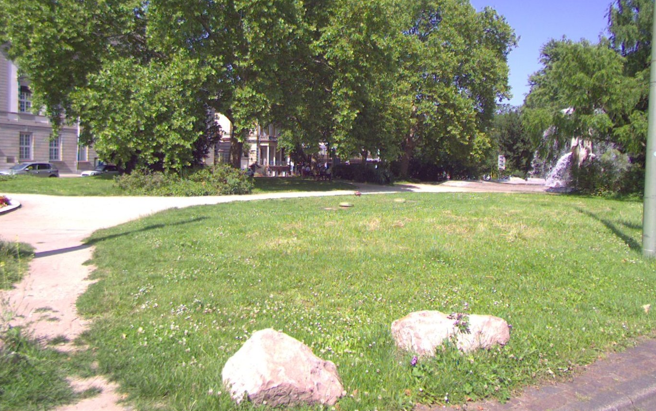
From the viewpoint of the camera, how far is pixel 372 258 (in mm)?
6191

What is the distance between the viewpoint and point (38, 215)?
11411mm

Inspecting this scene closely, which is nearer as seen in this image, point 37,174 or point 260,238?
point 260,238

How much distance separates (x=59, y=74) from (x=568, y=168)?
30037 millimetres

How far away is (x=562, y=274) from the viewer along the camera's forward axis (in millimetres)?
6250

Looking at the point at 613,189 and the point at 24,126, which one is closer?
the point at 613,189

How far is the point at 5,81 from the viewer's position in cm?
4619

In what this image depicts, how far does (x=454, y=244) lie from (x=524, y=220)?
3.52 meters

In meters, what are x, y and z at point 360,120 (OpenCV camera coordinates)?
(2.13, -5.39, 31.38)

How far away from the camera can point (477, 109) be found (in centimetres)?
5392

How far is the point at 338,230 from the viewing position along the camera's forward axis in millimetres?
7760

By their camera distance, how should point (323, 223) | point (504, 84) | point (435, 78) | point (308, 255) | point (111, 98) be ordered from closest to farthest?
1. point (308, 255)
2. point (323, 223)
3. point (111, 98)
4. point (435, 78)
5. point (504, 84)

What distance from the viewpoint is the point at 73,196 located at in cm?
1676

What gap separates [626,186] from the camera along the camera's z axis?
2739 centimetres

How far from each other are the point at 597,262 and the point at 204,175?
62.3 ft

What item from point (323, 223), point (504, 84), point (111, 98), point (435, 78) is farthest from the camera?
point (504, 84)

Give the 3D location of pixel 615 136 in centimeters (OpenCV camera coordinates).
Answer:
(1440, -337, 2480)

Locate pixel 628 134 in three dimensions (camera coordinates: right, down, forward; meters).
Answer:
(14.78, -3.40, 24.41)

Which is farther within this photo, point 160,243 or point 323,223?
point 323,223

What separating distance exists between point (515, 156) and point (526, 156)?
1.81 m

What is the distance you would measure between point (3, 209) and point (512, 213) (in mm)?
12889

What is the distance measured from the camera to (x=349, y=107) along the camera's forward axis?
85.7 ft

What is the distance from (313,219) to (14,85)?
5140 centimetres
